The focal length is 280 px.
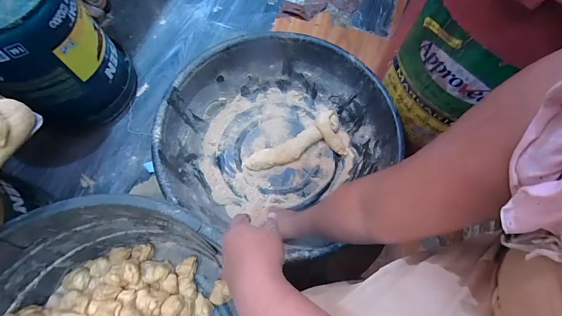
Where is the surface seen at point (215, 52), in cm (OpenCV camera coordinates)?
(-16.3, -26.1, 68.9)

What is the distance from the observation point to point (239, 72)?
2.545 ft

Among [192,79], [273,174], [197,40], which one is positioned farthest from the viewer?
[197,40]

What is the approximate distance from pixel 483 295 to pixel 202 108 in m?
0.677

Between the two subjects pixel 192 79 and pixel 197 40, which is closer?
pixel 192 79

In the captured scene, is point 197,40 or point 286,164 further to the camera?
point 197,40

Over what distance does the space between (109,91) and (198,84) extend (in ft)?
0.799

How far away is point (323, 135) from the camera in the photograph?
0.770 meters

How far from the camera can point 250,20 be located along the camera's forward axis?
95.6 centimetres

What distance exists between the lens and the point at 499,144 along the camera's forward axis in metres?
0.214

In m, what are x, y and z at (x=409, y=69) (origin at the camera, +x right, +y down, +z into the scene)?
(0.264, -0.182, 0.570)

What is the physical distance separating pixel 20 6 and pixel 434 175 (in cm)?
72.9

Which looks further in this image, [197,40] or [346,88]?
[197,40]

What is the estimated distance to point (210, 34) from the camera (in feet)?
3.039

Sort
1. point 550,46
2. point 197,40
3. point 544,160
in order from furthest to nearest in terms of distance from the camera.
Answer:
point 197,40
point 550,46
point 544,160

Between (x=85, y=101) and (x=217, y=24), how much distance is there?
469 mm

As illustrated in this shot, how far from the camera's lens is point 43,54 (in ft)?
1.830

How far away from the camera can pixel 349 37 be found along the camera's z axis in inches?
36.95

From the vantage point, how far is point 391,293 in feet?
0.985

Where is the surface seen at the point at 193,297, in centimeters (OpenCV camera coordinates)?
(-19.4, 31.1, 61.7)

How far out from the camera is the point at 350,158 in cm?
77.3

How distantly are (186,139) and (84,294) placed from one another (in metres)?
0.396

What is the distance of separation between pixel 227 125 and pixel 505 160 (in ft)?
2.219
